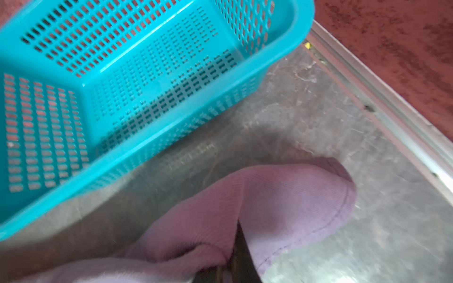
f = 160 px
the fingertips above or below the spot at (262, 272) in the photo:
above
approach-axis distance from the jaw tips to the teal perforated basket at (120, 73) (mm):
249
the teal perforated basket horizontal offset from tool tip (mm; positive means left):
194
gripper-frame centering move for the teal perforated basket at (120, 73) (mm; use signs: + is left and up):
(194, 59)
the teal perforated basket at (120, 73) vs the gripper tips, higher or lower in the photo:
higher
